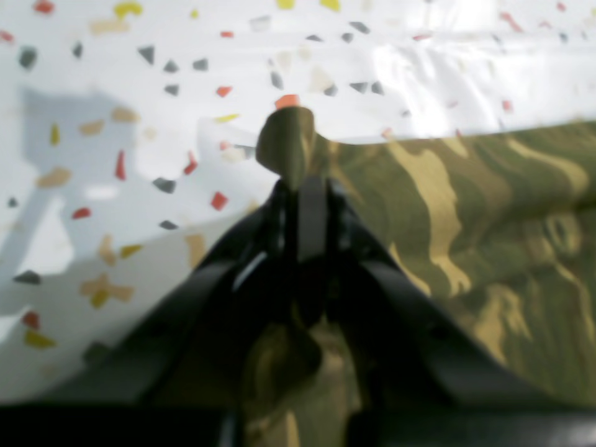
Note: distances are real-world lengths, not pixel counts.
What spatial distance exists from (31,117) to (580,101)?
0.324m

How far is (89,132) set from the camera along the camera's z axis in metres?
0.161

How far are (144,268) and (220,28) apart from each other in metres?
0.128

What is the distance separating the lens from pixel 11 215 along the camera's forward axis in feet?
0.502

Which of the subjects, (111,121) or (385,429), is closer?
(385,429)

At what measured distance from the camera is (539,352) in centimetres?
19.0

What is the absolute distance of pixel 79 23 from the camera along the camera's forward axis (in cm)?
16.3

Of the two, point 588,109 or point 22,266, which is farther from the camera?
point 588,109

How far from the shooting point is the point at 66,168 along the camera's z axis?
0.520ft

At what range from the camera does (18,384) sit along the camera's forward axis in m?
0.149

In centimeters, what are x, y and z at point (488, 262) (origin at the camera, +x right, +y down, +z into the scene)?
(10.8, 2.2, 18.8)

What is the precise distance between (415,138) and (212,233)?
0.126 m

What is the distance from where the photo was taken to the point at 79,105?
0.528 feet

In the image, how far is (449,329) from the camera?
0.210 ft

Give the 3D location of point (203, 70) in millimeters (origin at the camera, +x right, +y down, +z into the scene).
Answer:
(-48, -78, 174)

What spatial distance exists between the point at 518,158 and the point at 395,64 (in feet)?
0.298

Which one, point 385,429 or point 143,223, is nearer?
point 385,429
